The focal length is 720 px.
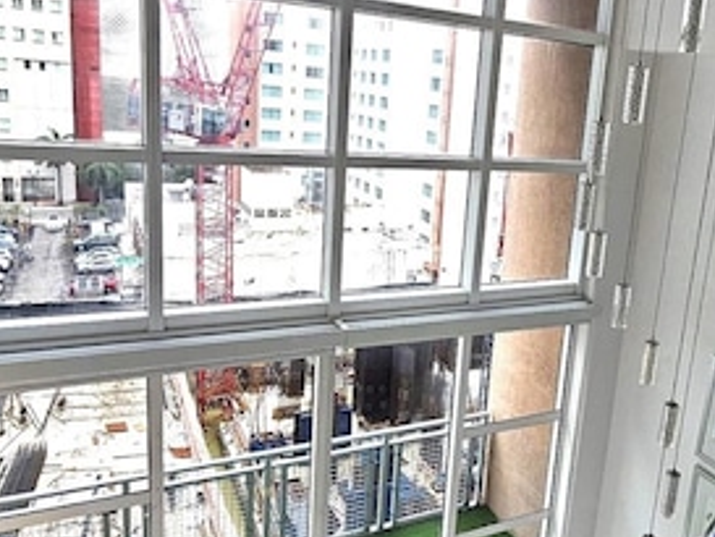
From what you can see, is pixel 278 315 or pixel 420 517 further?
pixel 420 517

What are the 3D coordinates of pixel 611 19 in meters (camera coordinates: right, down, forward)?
(1.61, -1.58, 4.30)

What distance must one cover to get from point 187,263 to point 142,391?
26.7 inches

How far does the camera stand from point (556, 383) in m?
5.07

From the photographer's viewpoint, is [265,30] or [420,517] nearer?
[265,30]

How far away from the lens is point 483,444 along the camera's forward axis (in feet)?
18.1

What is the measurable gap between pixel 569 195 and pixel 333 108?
1828mm

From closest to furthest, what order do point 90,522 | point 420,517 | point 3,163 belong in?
point 3,163 → point 90,522 → point 420,517

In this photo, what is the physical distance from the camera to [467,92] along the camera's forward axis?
13.8 feet

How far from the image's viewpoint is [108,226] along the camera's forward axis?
12.0ft

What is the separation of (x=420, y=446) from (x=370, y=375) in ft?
2.66

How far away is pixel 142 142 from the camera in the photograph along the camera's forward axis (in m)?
3.60

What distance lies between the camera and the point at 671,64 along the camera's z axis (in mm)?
4204

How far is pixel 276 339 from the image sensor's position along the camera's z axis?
3.93 m

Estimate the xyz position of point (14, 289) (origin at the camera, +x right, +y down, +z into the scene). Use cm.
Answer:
(-149, 8, 362)

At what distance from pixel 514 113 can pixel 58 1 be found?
8.12 feet

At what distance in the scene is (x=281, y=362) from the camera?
13.7 feet

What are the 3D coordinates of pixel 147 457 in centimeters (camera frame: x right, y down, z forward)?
(-102, 95, 399)

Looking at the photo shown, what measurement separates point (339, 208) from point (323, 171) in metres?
0.22

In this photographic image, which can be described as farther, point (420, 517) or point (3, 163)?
point (420, 517)

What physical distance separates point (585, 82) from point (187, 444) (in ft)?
10.5

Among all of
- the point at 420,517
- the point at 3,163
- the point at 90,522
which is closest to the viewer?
the point at 3,163

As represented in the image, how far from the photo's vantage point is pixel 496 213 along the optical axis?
4.55 metres
